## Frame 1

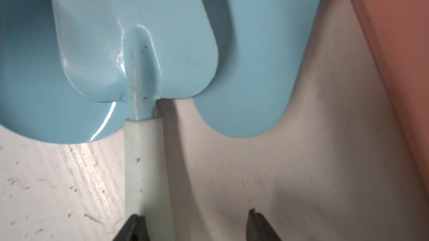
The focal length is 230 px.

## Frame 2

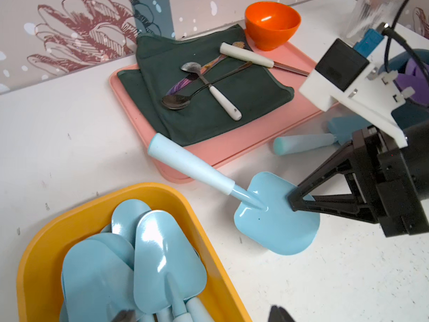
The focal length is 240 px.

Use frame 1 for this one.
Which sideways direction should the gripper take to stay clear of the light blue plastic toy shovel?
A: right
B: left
A: right
